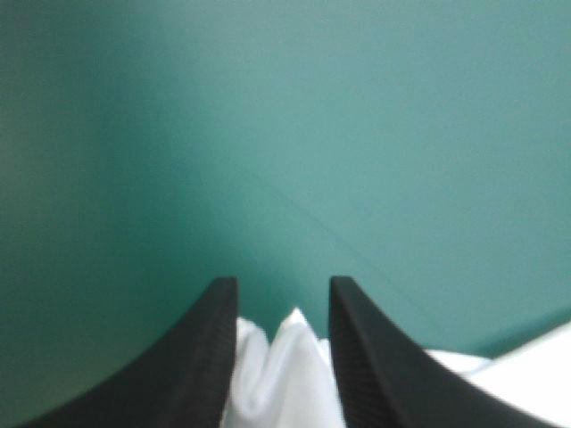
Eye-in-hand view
Seen from the camera, the spot at pixel (343,306) lies at a depth of 99 mm.
Along the camera's viewing axis, the spot at pixel (212,112) is 221 mm out.
The distance from the camera to the spot at pixel (445,33) is 236 mm.
The spot at pixel (330,205) is at a depth of 214 mm.
The distance between the camera and the spot at pixel (184,263) comes out to 205 mm.
